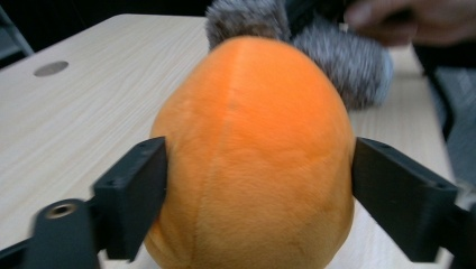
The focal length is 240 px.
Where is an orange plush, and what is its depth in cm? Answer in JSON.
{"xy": [253, 123], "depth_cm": 8.2}
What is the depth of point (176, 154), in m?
0.089
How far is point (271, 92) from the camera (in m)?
0.087
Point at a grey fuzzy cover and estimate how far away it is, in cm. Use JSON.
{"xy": [354, 61], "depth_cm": 14.7}
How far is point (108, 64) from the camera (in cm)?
37.7
